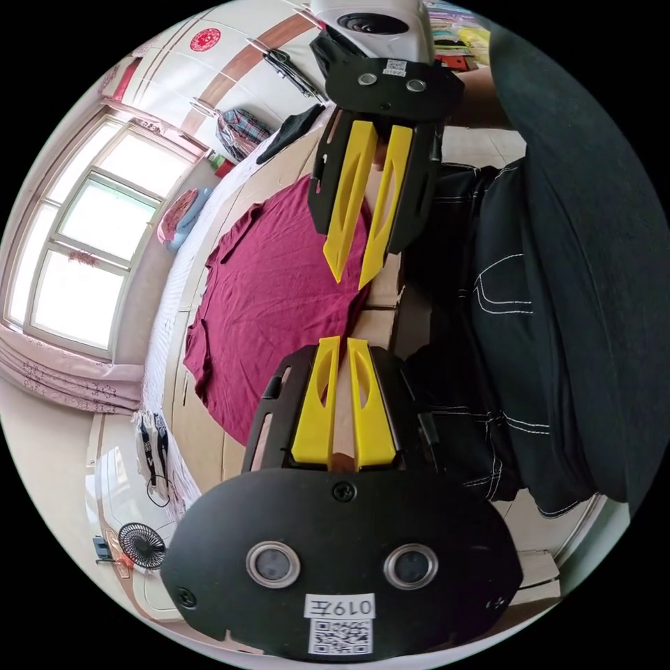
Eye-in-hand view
**Question:** i need the depth for the spot at pixel column 490, row 205
Answer in cm.
**Answer:** approximately 23.8 centimetres

**Question:** How far do you reckon the spot at pixel column 179, row 458 is from the spot at pixel column 317, row 286 in cm?
**Answer:** approximately 128.6 centimetres

**Question:** Depth comparison between the spot at pixel column 210, row 257 and the spot at pixel column 223, row 392: which is farther?
**Answer:** the spot at pixel column 210, row 257

**Question:** How far does the spot at pixel column 317, row 286 lie from the point of view of this shot in cm?
**Answer:** approximately 37.2 centimetres

**Question:** Tell me how far into the scene the spot at pixel column 183, row 326 sits, measured from the camera. Answer in cm.
**Answer:** approximately 98.9 centimetres

**Question:** Where along the depth axis is the spot at pixel column 180, row 315, counting from the camera in cm?
**Answer:** approximately 111.5 centimetres

**Question:** How far is the spot at pixel column 179, row 458 from where the picture was taken in cm?
**Answer:** approximately 80.1 centimetres

